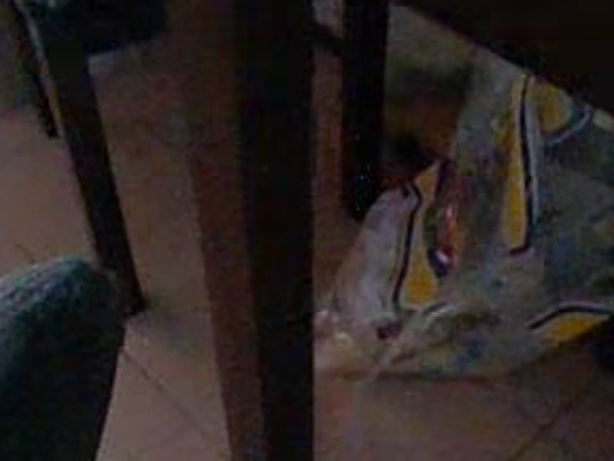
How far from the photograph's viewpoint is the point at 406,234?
98.9cm

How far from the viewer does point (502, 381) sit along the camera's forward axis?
0.98m

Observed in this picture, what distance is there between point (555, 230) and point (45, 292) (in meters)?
0.83

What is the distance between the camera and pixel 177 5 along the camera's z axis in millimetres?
496

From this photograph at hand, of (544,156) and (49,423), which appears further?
(544,156)

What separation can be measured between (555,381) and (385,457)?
0.23m

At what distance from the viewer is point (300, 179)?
57.6 centimetres

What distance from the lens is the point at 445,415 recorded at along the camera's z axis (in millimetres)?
947

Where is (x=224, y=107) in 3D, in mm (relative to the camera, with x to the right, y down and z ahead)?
(-48, -72, 518)

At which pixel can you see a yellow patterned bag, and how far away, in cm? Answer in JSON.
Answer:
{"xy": [525, 234], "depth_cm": 78.4}

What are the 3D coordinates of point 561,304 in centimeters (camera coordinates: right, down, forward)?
(24.4, 7.1, 80.0)

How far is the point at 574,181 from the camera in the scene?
0.86 meters

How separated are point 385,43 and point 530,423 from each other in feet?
1.54

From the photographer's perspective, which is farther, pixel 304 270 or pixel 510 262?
pixel 510 262

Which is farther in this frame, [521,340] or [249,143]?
[521,340]

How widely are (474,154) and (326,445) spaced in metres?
0.35

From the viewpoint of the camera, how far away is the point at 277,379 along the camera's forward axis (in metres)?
0.73

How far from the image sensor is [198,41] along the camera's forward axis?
19.67 inches
